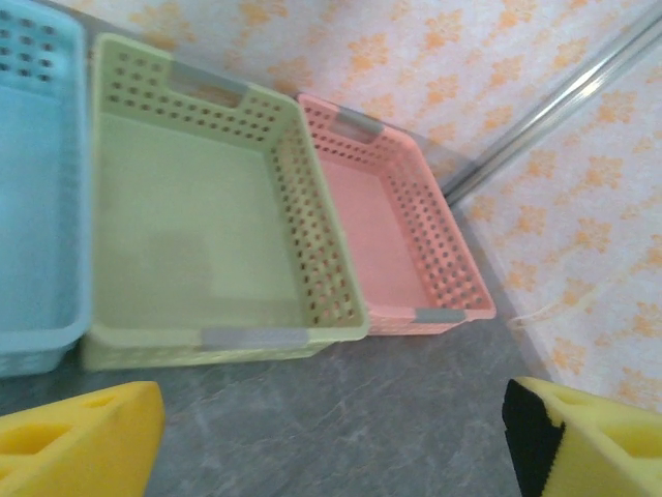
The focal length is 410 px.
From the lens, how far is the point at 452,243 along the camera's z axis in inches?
20.73

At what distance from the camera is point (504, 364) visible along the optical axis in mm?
572

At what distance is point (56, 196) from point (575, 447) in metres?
0.381

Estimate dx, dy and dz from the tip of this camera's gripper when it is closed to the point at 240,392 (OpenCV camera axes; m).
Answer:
(-0.072, 0.084, 0.242)

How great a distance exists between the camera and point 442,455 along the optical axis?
41.9 cm

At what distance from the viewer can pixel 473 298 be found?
49.2 centimetres

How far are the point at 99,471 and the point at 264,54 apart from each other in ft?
1.464

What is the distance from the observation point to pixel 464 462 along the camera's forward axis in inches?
16.95

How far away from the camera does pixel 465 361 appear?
525 millimetres

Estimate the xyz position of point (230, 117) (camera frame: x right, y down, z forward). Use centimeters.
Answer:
(-10.9, -15.0, 46.2)

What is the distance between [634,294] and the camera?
1.837ft

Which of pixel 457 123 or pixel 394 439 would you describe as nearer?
pixel 394 439

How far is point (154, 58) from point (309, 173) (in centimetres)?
18.4

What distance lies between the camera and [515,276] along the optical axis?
695mm

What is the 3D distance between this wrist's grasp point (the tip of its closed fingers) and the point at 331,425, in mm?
299

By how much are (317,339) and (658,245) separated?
52.0 centimetres

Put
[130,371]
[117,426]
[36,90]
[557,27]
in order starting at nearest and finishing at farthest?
[117,426], [130,371], [36,90], [557,27]

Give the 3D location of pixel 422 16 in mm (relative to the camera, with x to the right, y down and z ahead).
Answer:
(109, -263, 455)

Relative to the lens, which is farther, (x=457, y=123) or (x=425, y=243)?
(x=457, y=123)

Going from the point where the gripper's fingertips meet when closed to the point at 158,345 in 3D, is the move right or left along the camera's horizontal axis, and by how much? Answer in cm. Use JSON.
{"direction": "left", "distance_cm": 9.8}

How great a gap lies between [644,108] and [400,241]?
38.6 centimetres

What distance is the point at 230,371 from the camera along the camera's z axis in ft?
1.116

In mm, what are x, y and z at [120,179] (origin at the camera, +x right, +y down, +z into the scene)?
(-191, -65, 376)

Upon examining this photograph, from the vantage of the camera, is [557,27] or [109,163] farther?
[557,27]

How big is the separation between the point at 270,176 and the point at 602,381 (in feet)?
1.810

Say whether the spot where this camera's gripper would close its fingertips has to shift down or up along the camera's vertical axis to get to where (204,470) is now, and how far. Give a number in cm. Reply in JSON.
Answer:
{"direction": "down", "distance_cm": 12.3}

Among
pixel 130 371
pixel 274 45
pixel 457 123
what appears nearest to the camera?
pixel 130 371
